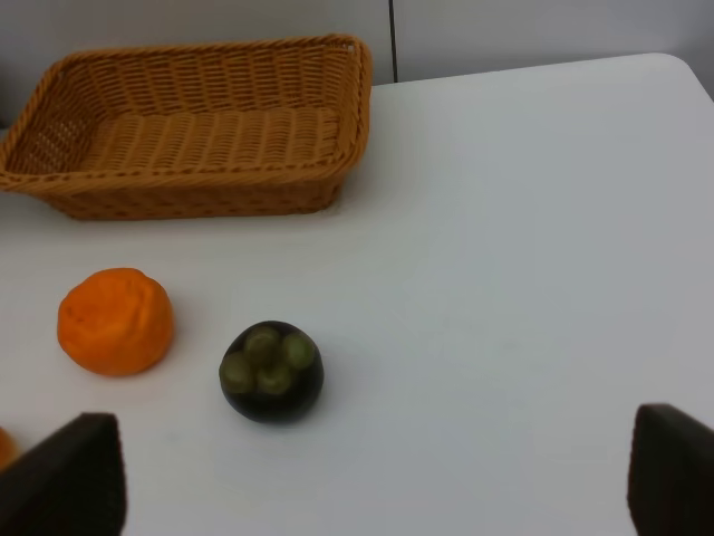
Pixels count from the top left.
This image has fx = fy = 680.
**Question:** How far is the mangosteen at x=272, y=372 from me, looking through this camera?
**Answer:** 15.2 inches

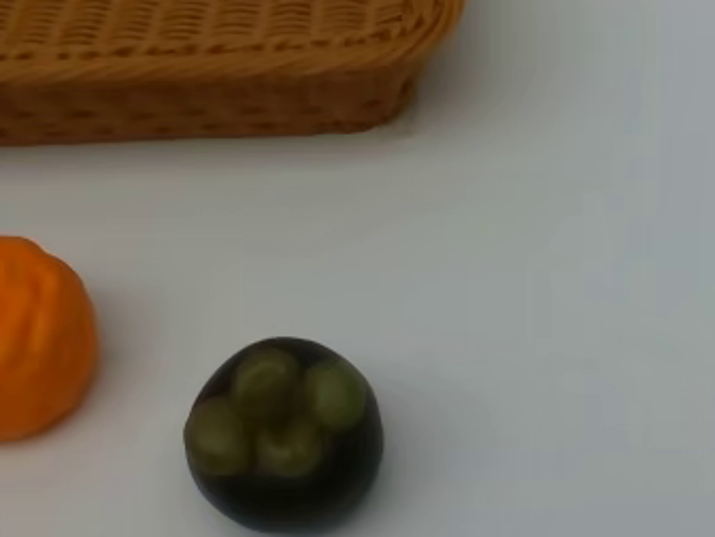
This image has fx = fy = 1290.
**Question:** How far is the tan basket at x=128, y=92 from me, looking through this camera?
**Answer:** 19.8 inches

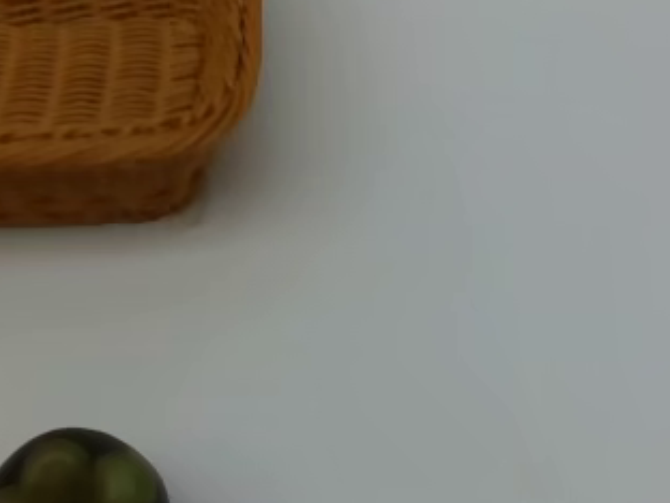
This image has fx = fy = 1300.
**Question:** How far is the spot at x=80, y=293 from me, looking through this camera?
**Answer:** 20.0 inches

